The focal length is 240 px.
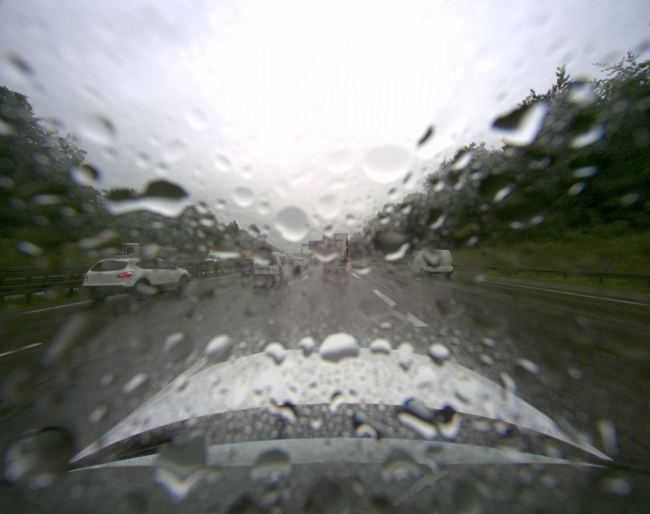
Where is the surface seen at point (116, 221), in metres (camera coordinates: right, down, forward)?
(-50.27, -7.87, 57.40)

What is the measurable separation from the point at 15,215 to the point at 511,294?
5559 cm

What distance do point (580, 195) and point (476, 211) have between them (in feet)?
58.7

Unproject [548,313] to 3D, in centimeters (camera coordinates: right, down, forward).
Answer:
(569, 148, 633)

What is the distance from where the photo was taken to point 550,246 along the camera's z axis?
755 inches

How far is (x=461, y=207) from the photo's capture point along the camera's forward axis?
3680 cm

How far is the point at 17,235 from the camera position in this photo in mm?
38477

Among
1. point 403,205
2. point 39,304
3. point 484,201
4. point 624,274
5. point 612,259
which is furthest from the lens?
point 403,205

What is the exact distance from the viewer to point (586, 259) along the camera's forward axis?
15702mm

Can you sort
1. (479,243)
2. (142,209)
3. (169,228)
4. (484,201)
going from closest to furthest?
(484,201), (479,243), (142,209), (169,228)

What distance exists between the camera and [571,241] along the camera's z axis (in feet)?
60.6

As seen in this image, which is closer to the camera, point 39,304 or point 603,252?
point 39,304

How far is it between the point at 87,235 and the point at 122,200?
20924 mm

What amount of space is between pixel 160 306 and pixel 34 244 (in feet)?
136

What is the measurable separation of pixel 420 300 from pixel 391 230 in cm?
6083

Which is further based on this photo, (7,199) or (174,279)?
(7,199)

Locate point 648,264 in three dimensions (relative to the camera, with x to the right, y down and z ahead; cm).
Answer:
(1641, 46, 1252)

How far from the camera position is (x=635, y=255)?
13.3 m

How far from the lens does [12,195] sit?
1330 inches

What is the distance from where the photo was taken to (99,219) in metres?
54.4

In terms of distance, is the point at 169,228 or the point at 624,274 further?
the point at 169,228

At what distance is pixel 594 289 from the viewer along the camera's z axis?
10893 millimetres

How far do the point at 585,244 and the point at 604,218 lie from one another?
4141mm
